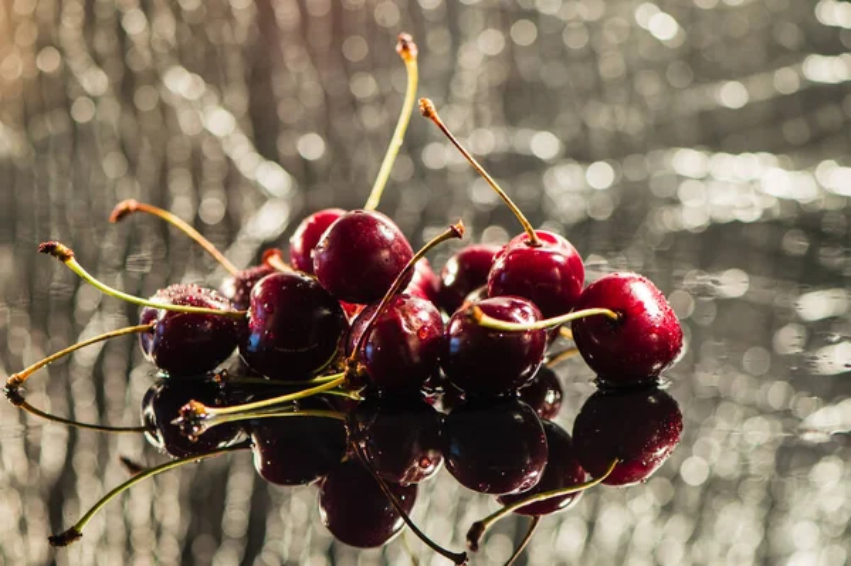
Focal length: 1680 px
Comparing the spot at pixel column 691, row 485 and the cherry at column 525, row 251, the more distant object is the cherry at column 525, row 251.
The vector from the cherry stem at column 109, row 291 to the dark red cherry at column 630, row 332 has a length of 4.3 inches.
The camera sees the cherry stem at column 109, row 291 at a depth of 13.7 inches.
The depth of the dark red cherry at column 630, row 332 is 14.0 inches.
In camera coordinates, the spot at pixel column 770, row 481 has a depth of 12.2 inches.
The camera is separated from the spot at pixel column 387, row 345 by 13.7 inches.
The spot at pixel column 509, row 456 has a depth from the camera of 12.5 inches.
